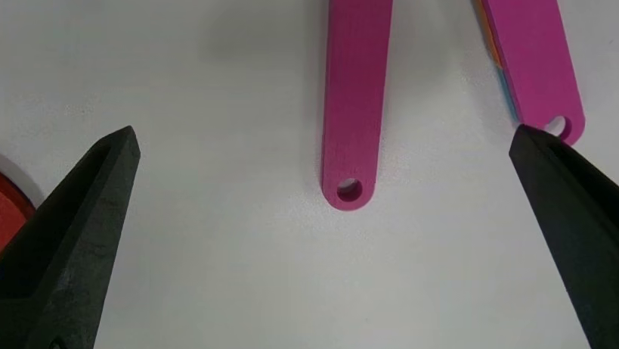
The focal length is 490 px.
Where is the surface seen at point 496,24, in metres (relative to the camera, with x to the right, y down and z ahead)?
(0.056, -0.045, 0.147)

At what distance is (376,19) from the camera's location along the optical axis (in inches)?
5.72

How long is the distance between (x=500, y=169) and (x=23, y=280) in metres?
0.155

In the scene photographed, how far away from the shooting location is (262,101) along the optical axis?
0.158 m

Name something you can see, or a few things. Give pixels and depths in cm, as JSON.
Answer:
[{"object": "upright pink strip", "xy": [518, 6], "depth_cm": 14.6}]

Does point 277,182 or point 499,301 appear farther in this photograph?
point 499,301

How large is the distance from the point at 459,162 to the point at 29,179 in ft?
0.486

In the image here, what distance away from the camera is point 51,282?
7.6 centimetres

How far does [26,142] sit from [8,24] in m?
0.037

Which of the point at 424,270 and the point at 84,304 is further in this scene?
the point at 424,270

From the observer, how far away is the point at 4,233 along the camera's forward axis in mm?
158

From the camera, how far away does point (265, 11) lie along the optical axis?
0.146 m

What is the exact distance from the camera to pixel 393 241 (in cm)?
18.7

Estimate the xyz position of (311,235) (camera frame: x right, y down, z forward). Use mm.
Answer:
(0, 22, 181)

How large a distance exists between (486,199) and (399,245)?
0.036 m

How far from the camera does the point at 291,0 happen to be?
0.146 metres

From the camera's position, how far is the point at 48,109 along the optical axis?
15.0cm

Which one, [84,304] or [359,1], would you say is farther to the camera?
[359,1]
